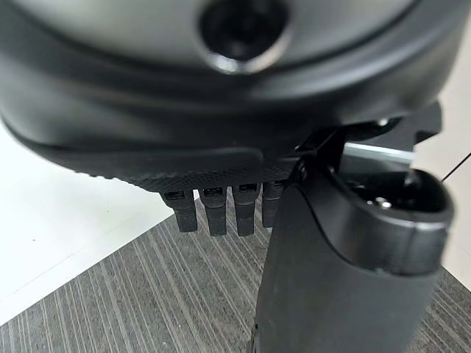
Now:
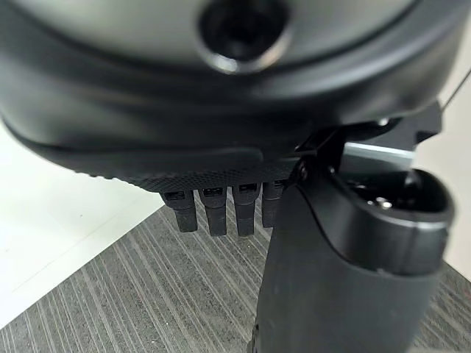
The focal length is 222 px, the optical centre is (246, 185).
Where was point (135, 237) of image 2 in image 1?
[154, 236]
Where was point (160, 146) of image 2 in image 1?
on the gripper
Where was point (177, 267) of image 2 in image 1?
[193, 270]
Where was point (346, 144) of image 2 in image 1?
on the gripper
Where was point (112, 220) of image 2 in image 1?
[133, 217]
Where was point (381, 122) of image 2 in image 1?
on the gripper
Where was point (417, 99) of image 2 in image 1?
on the gripper
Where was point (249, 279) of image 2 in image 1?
hidden
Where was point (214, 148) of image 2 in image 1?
on the gripper
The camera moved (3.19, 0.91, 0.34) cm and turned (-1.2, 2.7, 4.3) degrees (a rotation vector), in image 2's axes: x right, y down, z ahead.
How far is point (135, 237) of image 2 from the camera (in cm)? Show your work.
Match in image 1: (154, 236)
Lens distortion: small
Without the rotation = (154, 236) rotated by (1.2, -2.7, -4.3) degrees = (146, 239)
Shift in x = 146 - 135 = 11 px
Pixels from centre = 146 - 246 = -100 px
Depth = (focal length * move right - pixels from centre * move ahead) / shift = (222 * 3.19 - (-100) * 0.34) / 11 = (708.18 - (-34)) / 11 = 742.18 / 11 = 67.5 cm
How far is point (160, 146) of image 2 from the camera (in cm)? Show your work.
Match in image 1: it moves with the camera, so can't triangulate
Estimated depth: about 5.8 cm
